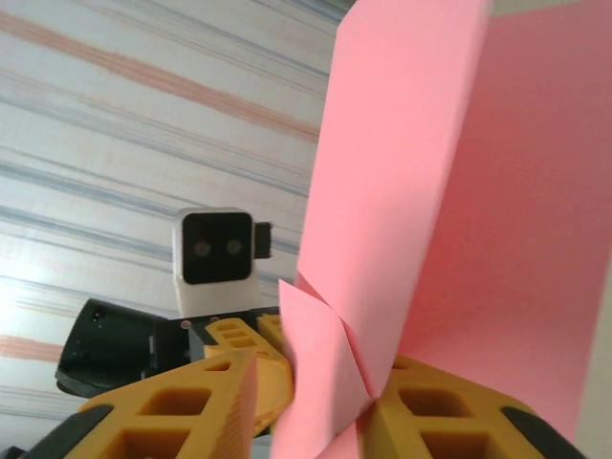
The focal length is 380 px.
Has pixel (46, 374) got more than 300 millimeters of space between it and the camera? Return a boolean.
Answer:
True
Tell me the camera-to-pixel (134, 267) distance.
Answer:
683 millimeters
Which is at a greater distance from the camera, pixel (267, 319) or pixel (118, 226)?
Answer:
Pixel (118, 226)
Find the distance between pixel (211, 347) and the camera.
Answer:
155 millimeters
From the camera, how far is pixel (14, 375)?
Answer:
652 millimeters
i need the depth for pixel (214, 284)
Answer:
221 millimeters
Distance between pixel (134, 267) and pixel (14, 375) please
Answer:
271 millimeters
